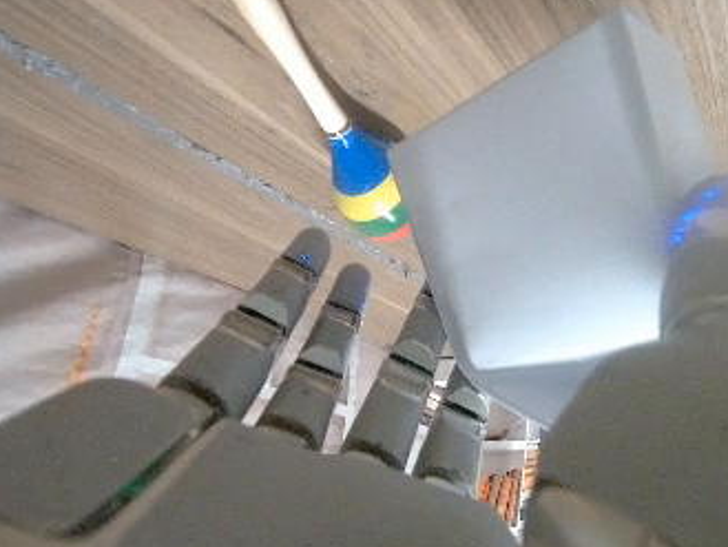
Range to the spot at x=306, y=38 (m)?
Roughly 0.272 metres.
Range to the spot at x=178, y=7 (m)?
Roughly 0.272 metres.
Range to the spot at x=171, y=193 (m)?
Roughly 0.462 metres.
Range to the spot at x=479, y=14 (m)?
Roughly 0.239 metres.
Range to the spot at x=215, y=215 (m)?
Roughly 0.492 metres.
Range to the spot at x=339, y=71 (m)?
Roughly 0.290 metres.
